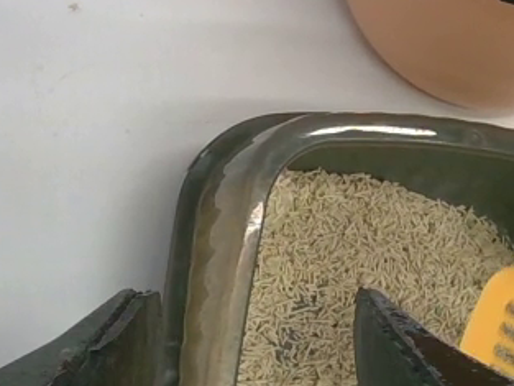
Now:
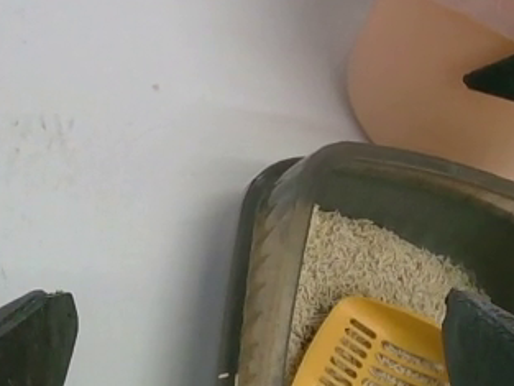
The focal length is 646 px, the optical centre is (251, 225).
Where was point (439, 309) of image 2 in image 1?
[455, 285]
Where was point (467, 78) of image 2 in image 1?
out of view
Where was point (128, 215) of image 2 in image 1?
[46, 205]
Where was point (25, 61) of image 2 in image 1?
out of view
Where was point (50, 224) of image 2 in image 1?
out of view
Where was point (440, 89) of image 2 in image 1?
out of view
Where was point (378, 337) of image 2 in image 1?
hidden
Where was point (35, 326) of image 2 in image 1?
on the gripper
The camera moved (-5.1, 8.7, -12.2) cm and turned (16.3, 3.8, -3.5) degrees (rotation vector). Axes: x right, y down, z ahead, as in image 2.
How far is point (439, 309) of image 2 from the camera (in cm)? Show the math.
Same point in image 1: (455, 285)
Lens distortion: small
With the camera's turn undone = (455, 285) rotated by (-16.3, -3.8, 3.5) degrees = (411, 490)
Disparity in y = 490 - 309 = 181 px
Pixels from centre = 490 - 225 = 265 px
Depth = (focal length × move down - pixels from centre × move ahead) / disparity = (646 × 8.7 - 265 × (-12.2)) / 181 = (5620.2 - (-3233)) / 181 = 8853.2 / 181 = 48.9 cm
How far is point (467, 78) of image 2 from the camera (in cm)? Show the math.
Same point in image 1: out of view, so can't triangulate
Depth by eye ≈ 44.8 cm
